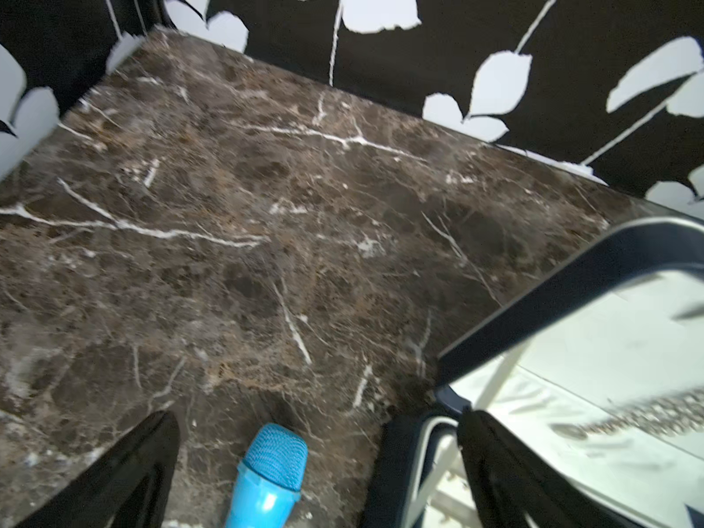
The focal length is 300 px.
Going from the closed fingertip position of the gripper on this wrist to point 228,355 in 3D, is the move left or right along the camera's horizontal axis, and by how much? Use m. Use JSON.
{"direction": "left", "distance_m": 0.104}

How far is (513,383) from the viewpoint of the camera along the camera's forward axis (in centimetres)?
21.2

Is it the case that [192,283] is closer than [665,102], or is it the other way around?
[192,283]

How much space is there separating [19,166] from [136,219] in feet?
0.472

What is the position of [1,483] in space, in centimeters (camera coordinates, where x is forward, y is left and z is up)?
(19.0, 25.4, -15.0)

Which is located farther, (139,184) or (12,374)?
(139,184)

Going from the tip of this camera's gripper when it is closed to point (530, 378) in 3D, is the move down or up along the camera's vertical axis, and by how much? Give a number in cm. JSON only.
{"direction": "down", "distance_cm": 1.9}

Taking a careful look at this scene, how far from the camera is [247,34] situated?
0.441m

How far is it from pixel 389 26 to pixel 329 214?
0.266 metres

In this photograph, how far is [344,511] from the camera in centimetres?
24.5

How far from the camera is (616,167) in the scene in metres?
0.529

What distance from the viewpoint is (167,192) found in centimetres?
31.6

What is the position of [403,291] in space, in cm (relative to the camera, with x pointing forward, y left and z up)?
(34.2, -5.6, -2.8)

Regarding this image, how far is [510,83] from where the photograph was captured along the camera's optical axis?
44.8cm

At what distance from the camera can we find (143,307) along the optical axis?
0.261 meters

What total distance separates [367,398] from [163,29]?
1.893 ft

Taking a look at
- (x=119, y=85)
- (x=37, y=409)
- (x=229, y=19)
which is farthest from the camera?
(x=229, y=19)

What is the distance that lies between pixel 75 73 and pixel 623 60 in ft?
2.307

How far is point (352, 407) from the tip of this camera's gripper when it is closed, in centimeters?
19.8

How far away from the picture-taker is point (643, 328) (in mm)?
159

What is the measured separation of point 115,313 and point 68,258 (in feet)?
0.248

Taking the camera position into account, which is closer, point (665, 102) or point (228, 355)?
point (228, 355)

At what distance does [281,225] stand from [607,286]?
280mm

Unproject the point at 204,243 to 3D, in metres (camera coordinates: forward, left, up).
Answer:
(0.303, 0.160, 0.021)

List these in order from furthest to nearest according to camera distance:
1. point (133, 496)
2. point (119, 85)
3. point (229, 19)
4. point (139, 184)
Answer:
point (229, 19), point (119, 85), point (139, 184), point (133, 496)

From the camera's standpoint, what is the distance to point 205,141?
0.357 meters

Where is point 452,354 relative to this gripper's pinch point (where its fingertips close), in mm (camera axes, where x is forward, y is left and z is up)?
(120, -80, -11)
